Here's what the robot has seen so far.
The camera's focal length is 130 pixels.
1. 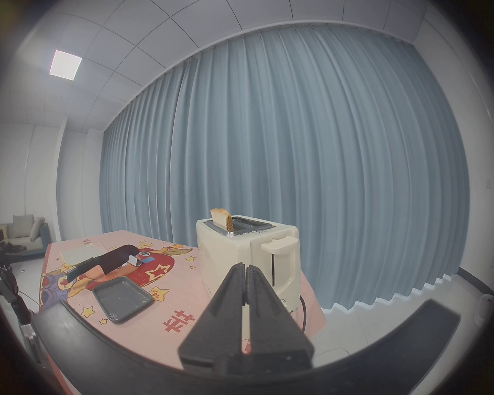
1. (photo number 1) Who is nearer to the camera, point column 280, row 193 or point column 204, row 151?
Point column 280, row 193.
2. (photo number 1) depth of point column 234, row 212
1.037 metres.
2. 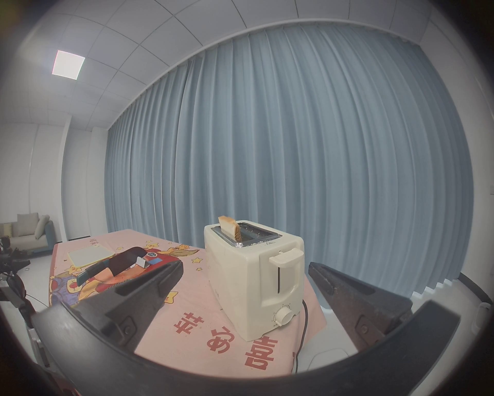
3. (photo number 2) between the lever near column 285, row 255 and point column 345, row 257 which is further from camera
Point column 345, row 257.
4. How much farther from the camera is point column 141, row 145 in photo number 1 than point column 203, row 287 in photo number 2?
1.160 metres.
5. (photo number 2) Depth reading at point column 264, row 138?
1.002 metres.
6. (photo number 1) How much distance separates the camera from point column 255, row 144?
0.996 metres.
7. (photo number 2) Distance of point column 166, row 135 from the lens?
1.327 metres.
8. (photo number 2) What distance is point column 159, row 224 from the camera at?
1.398 metres.
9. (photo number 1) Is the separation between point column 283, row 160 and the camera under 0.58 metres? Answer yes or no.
No.
